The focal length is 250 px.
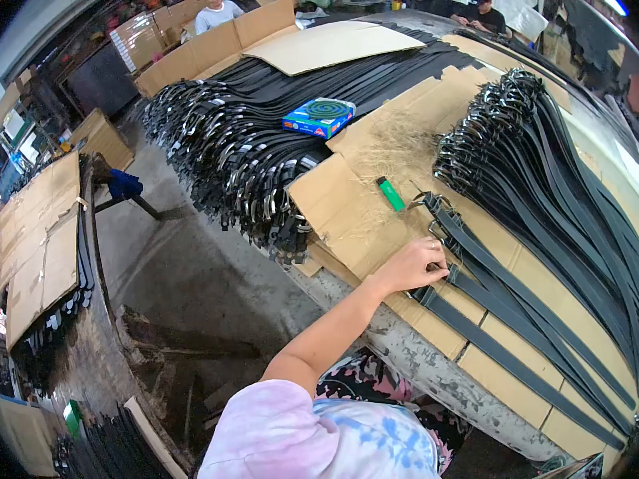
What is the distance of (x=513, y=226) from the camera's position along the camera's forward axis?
1.400 feet

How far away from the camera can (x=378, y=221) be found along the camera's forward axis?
18.27 inches

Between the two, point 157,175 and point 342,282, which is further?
point 157,175

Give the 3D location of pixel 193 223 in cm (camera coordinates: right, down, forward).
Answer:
(-90.4, -11.3, 159.5)

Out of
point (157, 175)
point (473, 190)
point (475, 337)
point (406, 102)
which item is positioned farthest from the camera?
point (157, 175)

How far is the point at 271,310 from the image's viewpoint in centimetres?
125.2

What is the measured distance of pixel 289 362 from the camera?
0.347 metres

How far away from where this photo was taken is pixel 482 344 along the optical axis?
13.57 inches

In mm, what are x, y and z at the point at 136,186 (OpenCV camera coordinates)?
(-1215, -346, 1262)

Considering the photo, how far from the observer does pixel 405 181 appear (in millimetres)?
495

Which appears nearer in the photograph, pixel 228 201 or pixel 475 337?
pixel 475 337

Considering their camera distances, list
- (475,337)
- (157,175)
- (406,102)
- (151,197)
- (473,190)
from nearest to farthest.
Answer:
(475,337), (473,190), (406,102), (151,197), (157,175)

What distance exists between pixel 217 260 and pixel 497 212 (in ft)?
4.731

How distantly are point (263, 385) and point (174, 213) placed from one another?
1.832 meters

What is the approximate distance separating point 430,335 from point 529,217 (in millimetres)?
352

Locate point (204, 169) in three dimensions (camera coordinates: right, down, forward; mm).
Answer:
(-261, -158, 495)

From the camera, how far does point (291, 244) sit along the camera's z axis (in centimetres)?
47.1

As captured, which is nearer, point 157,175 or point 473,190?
point 473,190

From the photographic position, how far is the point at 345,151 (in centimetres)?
49.7

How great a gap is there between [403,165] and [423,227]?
14.7 centimetres

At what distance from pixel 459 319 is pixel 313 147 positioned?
448 mm

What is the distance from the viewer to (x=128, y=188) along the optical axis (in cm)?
122.5

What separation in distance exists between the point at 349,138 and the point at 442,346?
460mm
